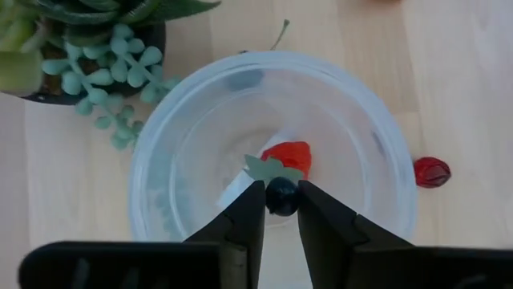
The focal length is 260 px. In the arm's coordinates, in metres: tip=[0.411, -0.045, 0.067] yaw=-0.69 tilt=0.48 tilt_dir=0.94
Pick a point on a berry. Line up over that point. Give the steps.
Berry: pixel (282, 197)
Going straight down, the gripper lands at: (283, 193)
Offset right in the image ≈ -0.002 m
Offset up in the image ≈ -0.001 m
Image right, in the arm's axes = (cos(yaw), sin(yaw)) = (cos(-0.69), sin(-0.69)) = (0.771, -0.637)
Image up, in the arm's axes = (-sin(yaw), cos(yaw)) = (0.637, 0.771)
Move = offset right * image right + offset up * image up = -0.002 * (0.771, -0.637) + (-0.001) * (0.637, 0.771) = (-0.002, 0.001) m
Goal = tip + move = (0.411, -0.045) + (-0.002, 0.001) = (0.409, -0.044) m
Length of the move = sqrt((-0.002)^2 + 0.001^2) = 0.002 m
Lined up before moving (within 0.02 m)? 0.002 < 0.02, so yes
